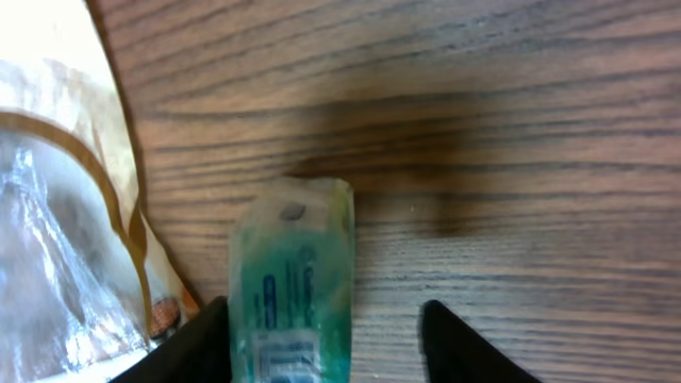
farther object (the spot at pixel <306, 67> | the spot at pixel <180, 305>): spot at pixel <180, 305>
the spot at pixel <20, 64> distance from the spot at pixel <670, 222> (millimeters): 209
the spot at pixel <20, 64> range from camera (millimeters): 112
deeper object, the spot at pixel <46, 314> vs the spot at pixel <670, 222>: spot at pixel <46, 314>
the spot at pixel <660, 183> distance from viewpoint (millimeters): 99
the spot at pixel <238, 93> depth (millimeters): 120
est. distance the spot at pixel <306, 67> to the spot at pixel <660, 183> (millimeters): 111
